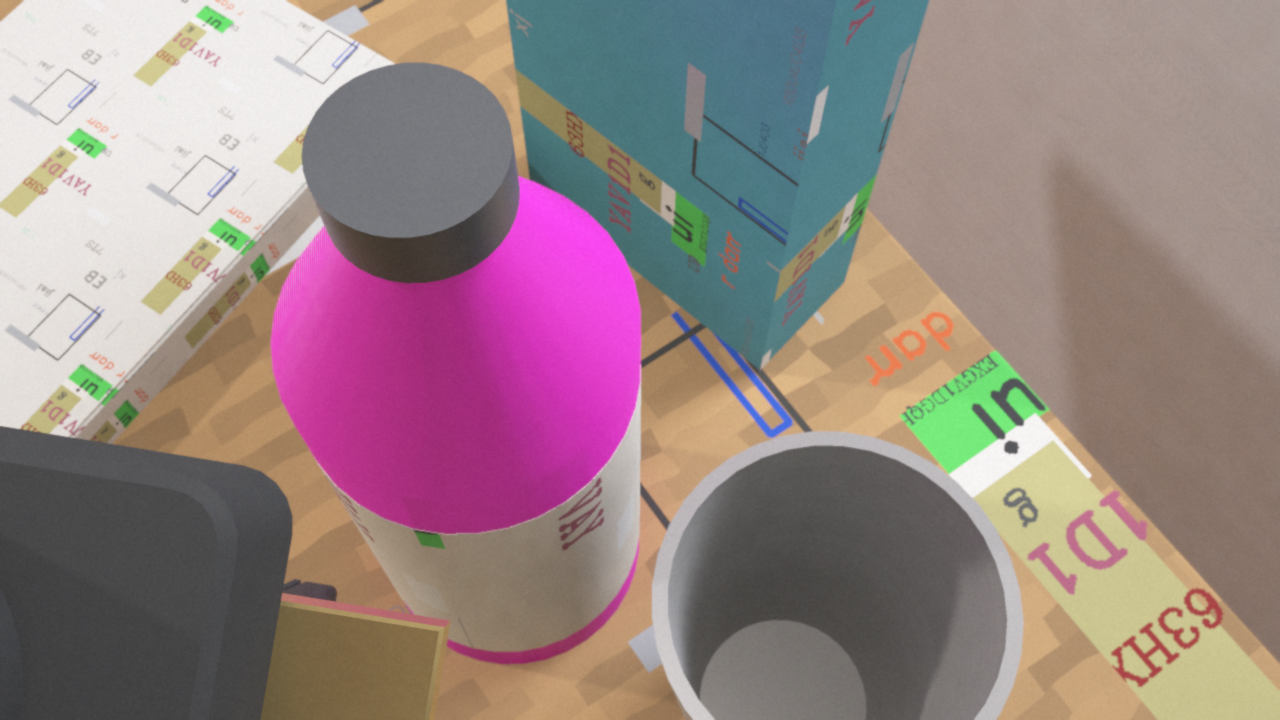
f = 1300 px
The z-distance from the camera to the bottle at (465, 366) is 0.206 m.
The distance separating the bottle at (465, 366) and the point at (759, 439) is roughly 0.172 m.
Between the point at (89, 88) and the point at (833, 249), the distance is 0.231 m.
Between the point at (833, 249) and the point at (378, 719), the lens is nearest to the point at (378, 719).
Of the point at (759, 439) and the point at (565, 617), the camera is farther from the point at (759, 439).
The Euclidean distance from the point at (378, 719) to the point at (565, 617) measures 0.156 m.
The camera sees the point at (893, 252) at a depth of 0.391 m.
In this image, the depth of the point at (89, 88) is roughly 0.395 m.
